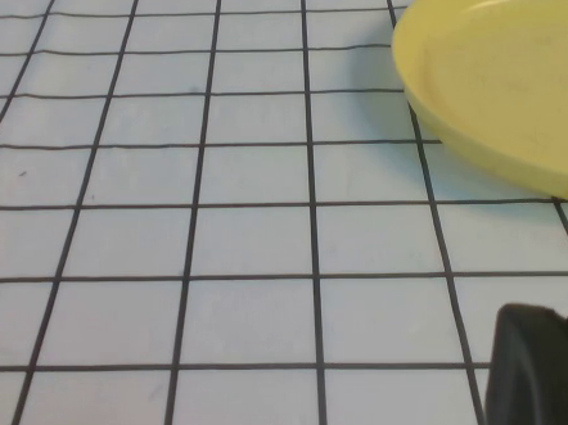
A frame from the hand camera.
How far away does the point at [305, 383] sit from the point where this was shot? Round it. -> From where the picture was taken, the point at [305, 383] is about 25 cm away.
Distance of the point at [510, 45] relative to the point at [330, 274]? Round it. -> The distance separating the point at [330, 274] and the point at [510, 45] is roughly 17 cm.
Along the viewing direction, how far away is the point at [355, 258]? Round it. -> The estimated depth of the point at [355, 258] from the camera is 29 cm.
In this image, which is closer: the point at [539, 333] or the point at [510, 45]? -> Between the point at [539, 333] and the point at [510, 45], the lens is nearest to the point at [539, 333].
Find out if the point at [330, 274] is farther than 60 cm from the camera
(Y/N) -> N
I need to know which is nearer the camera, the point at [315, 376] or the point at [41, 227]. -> Weighing the point at [315, 376] against the point at [41, 227] for camera distance, the nearer is the point at [315, 376].
